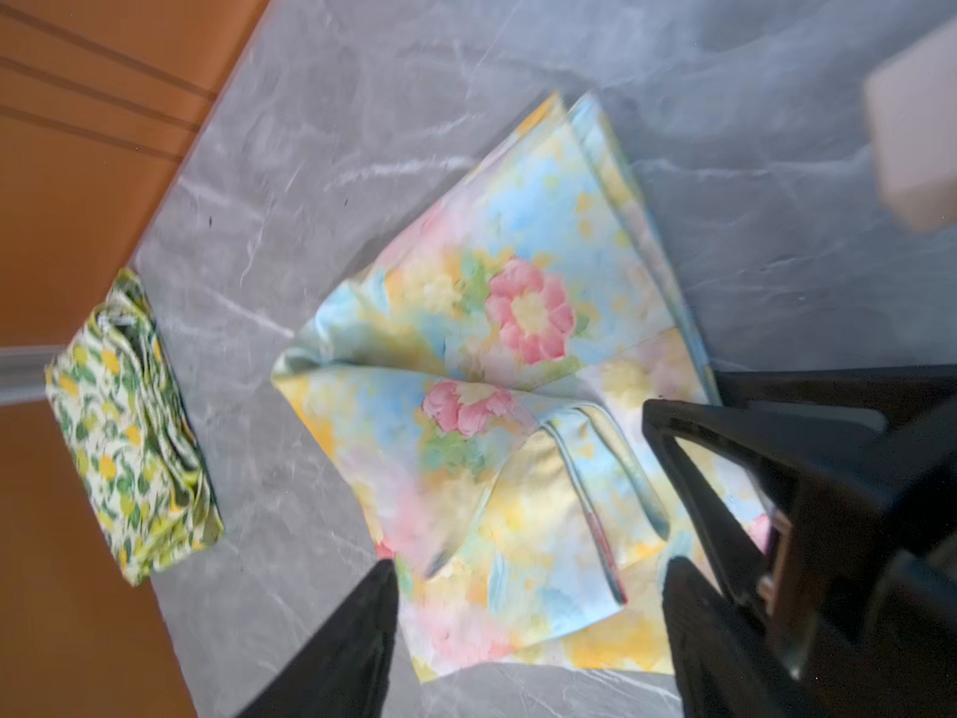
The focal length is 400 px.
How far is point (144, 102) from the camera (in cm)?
32.1
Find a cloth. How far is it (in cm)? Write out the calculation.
Pixel: (111, 387)
Endpoints: (87, 320), (173, 563)
Apparent size = √((173 − 87)² + (563 − 320)²) = 258 px
Actual size ≈ 21.8 cm
Depth = focal length × actual size / apparent size = 400 × 21.8 / 258 = 33.8 cm
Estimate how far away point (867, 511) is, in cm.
7.4
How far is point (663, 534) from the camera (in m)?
0.175
